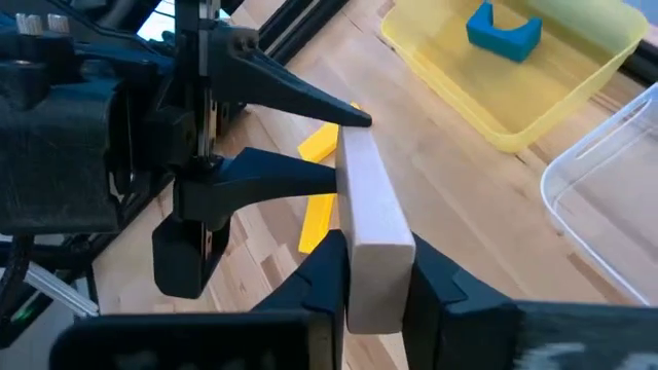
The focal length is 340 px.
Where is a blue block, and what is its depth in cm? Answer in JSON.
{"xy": [504, 32], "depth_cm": 32.2}
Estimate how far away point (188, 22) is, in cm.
15.4
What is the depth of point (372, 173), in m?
0.12
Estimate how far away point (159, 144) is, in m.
0.15
